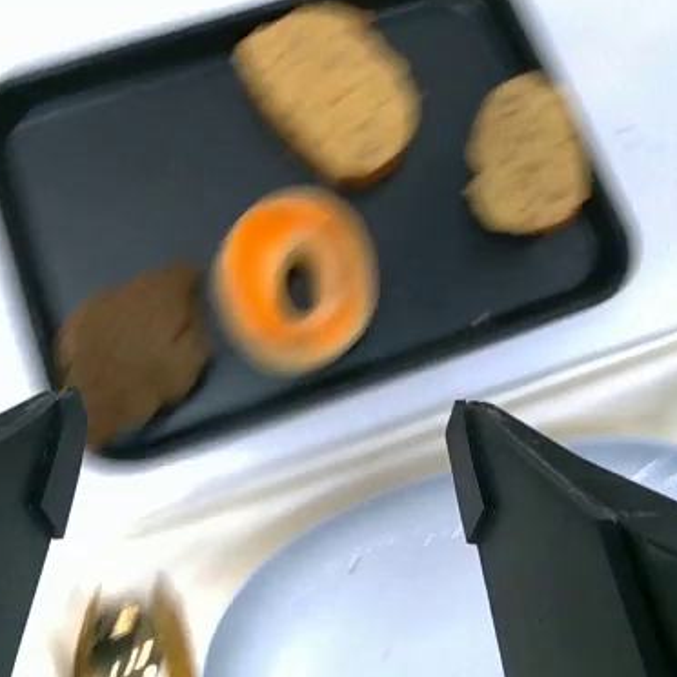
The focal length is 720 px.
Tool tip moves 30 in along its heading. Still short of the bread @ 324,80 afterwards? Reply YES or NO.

NO.

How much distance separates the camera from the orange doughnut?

15.0 in.

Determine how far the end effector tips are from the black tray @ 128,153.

12.4 in.

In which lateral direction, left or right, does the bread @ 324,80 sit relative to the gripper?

Right.

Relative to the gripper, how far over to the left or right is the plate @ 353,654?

1.5 in to the right.

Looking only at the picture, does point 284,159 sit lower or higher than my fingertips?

Higher.

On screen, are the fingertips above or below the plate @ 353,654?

Above.

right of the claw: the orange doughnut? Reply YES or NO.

YES.

